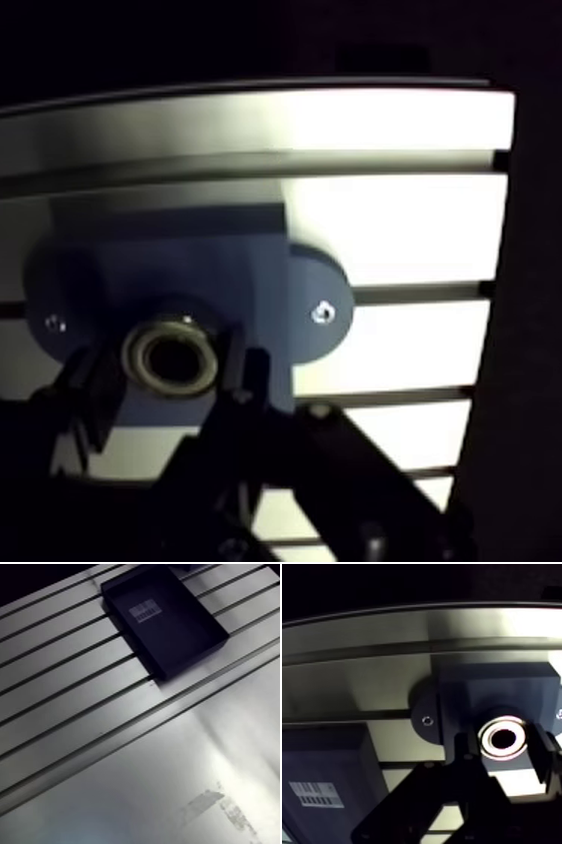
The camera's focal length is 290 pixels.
what is distance of the housing @ (x=496, y=691) to the camera
Give it in inches.
Answer: ~6.6 in
How far away does the bearing @ (x=504, y=737) sit from the point where this was shot (inches)?
Answer: ~6.9 in
Which sits closer to the camera, the point at (x=338, y=759) or the point at (x=509, y=687), in this frame?
Answer: The point at (x=509, y=687)
